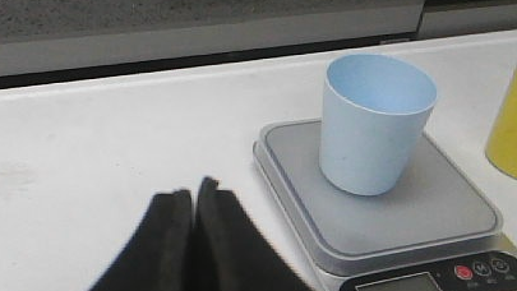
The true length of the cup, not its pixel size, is 9.9 cm.
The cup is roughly 6.4 cm across.
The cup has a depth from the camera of 45.6 cm.
